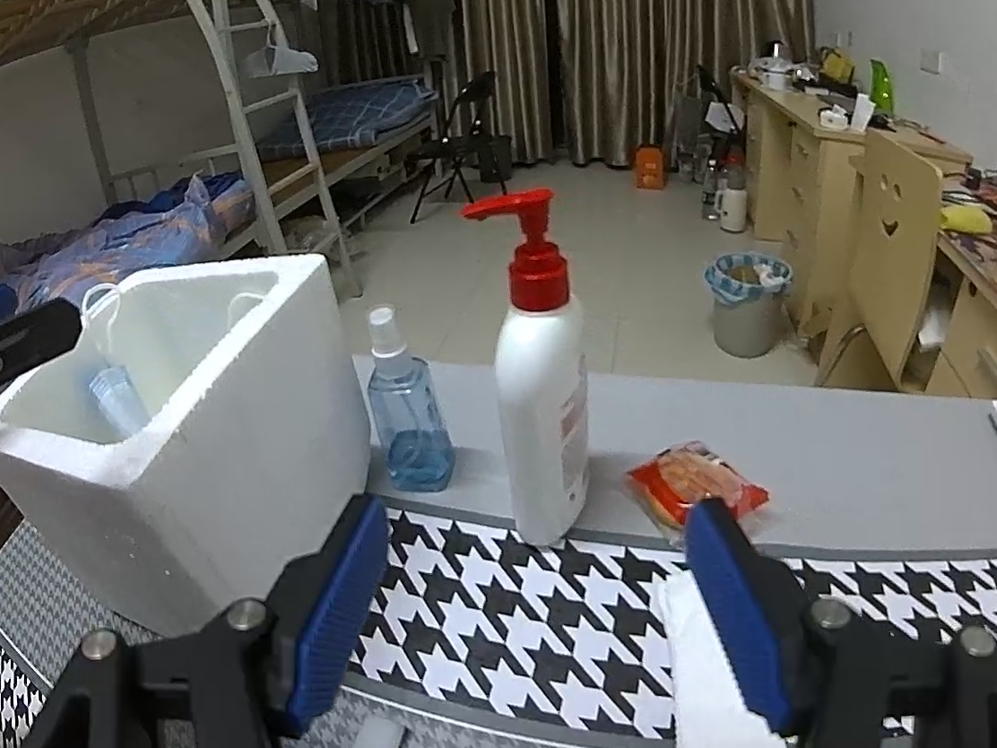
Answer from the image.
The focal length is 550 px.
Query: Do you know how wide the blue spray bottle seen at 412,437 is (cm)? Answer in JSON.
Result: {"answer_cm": 4}
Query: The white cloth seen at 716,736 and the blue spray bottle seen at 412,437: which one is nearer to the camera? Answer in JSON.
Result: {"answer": "white cloth"}
